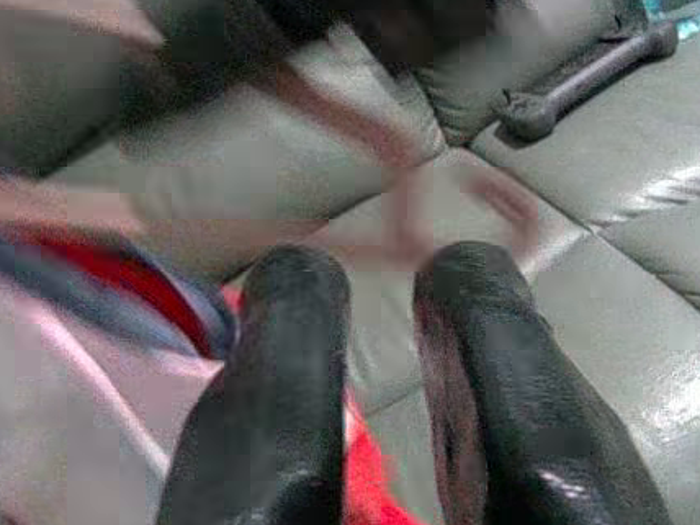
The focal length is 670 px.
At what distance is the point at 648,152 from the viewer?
658mm

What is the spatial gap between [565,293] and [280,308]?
53.5 cm

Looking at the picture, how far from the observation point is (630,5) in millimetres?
804

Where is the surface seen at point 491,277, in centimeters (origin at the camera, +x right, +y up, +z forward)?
(1.9, -0.2, 9.1)

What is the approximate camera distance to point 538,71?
2.669 ft

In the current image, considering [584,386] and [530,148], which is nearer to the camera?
[584,386]

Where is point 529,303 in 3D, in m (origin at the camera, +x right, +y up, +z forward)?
(0.023, -0.005, 0.086)

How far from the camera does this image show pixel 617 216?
2.045 ft

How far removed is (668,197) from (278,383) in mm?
630

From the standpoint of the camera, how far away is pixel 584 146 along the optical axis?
70.8 cm

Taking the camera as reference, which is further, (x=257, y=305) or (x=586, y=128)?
(x=586, y=128)

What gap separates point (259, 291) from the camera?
89 mm

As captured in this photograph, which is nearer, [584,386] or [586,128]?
[584,386]

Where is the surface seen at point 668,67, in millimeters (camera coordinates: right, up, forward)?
(356, 218, 745)

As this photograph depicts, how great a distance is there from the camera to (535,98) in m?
0.754

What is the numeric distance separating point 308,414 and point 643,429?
467 millimetres

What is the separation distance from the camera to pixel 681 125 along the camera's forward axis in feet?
2.184

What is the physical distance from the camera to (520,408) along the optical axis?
0.065 m

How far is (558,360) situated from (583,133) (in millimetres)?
711

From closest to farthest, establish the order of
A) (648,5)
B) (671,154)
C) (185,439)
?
(185,439), (671,154), (648,5)

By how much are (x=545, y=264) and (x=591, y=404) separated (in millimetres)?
572

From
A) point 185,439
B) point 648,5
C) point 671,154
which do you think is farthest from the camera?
point 648,5

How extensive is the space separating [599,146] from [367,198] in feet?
0.897
